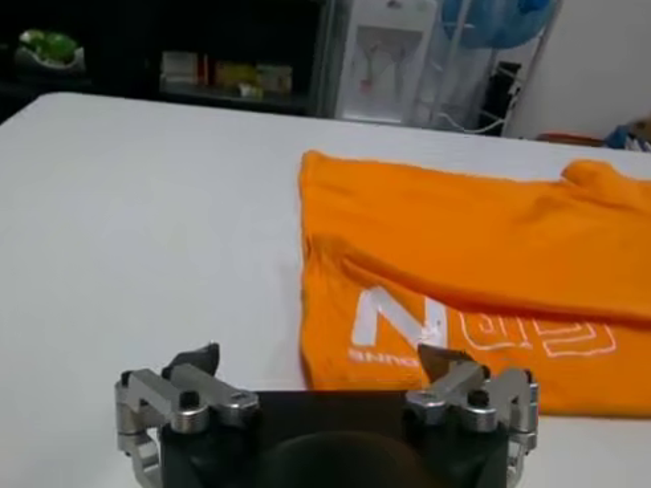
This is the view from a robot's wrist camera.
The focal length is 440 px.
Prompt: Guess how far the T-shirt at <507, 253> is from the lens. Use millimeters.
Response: Approximately 383 millimeters.

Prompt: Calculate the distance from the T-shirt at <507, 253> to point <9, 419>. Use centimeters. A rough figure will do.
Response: About 37 centimeters apart.

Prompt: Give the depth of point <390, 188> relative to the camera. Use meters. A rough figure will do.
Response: Its depth is about 0.45 meters.

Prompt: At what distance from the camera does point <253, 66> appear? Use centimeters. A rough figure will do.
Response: 175 centimeters from the camera.

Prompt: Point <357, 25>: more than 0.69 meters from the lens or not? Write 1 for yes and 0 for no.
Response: 1

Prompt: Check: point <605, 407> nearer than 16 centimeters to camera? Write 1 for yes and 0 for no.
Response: 0

